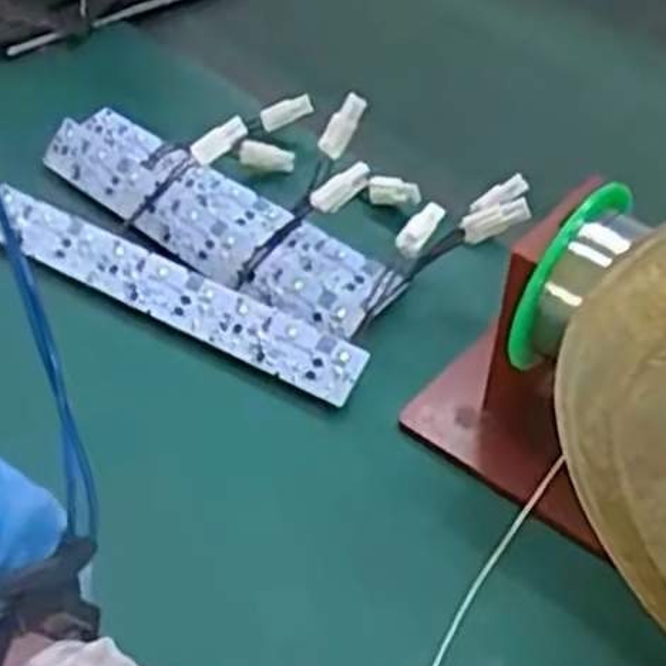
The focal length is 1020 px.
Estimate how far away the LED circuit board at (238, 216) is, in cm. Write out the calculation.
Edge pixels: (54, 133), (368, 314)
Real size ≈ 16.1 cm
Apparent size = √((368 - 54)² + (314 - 133)²) = 362 px
Depth = focal length · real size / apparent size = 1020 · 16.1 / 362 = 45.4 cm
